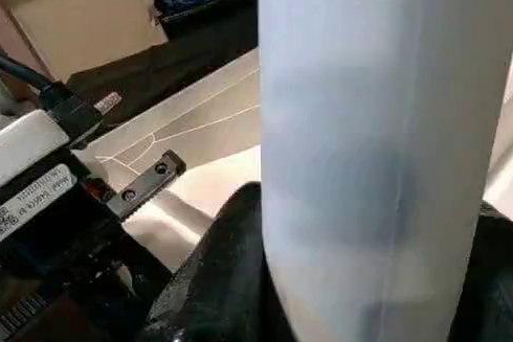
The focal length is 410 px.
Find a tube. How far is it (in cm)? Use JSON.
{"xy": [391, 12], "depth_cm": 4.6}
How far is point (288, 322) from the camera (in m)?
0.068
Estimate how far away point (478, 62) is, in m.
0.050
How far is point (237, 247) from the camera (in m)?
0.066
